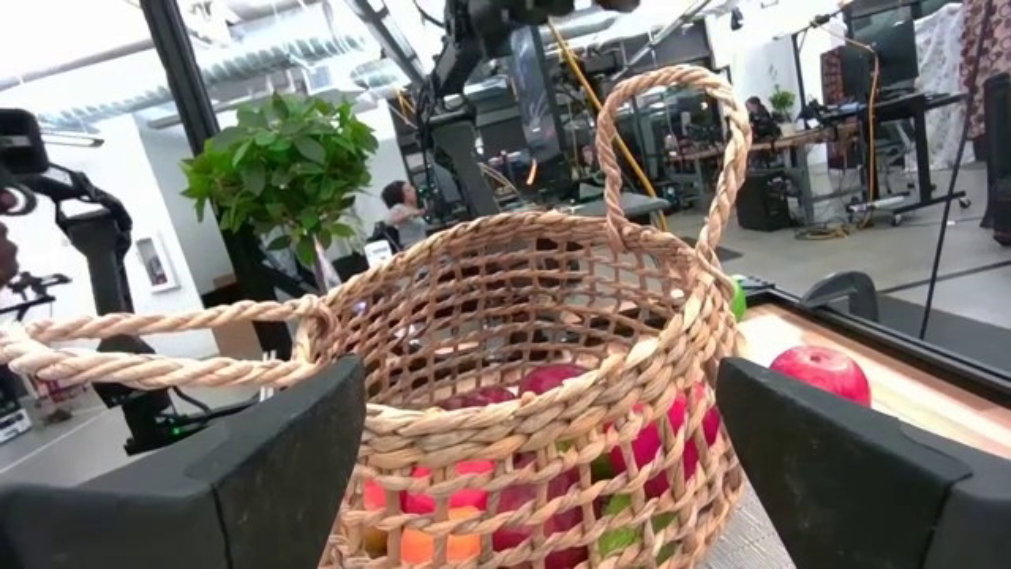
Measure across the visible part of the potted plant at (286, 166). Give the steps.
Physical size ≈ 17.6 cm
Endpoints: (252, 229), (323, 100)
Size in the image = √((323 - 252)² + (229 - 100)²) = 147 px
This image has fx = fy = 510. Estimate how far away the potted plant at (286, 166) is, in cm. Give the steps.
Depth = focal length · physical size / size in the image = 510 · 17.6 / 147 = 61.1 cm
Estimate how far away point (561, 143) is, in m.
1.068
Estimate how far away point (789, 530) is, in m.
0.086
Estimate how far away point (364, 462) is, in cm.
20.7
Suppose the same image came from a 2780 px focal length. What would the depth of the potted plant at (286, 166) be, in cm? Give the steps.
Depth = focal length · physical size / size in the image = 2780 · 17.6 / 147 = 332.8 cm
